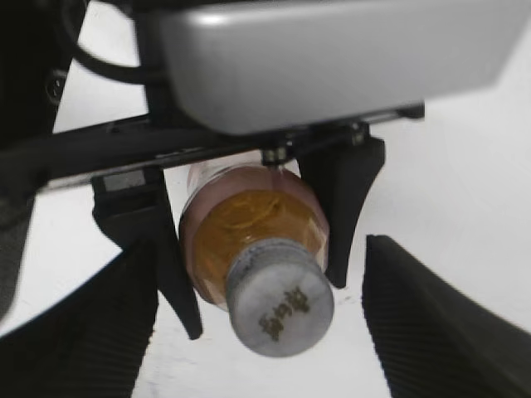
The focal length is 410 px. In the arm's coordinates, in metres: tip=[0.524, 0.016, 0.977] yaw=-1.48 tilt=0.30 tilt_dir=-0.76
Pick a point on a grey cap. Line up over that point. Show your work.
Grey cap: pixel (279, 292)
Where the gripper would land: (263, 269)
Error right in the image ≈ 0.001 m
Error up in the image ≈ -0.001 m
Image right, in the arm's axes = (cos(yaw), sin(yaw)) = (cos(-1.48), sin(-1.48)) = (0.091, -0.996)
Image up, in the arm's axes = (-sin(yaw), cos(yaw)) = (0.996, 0.091)
Move = error right × image right + error up × image up = 0.001 × (0.091, -0.996) + (-0.001) × (0.996, 0.091) = (-0.001, -0.001) m
Target = tip + move = (0.524, 0.016) + (-0.001, -0.001) = (0.523, 0.015) m
Length of the move = √((-0.001)² + (-0.001)²) = 0.001 m
Lined up before the move (within 0.02 m)? 0.001 < 0.02, so yes
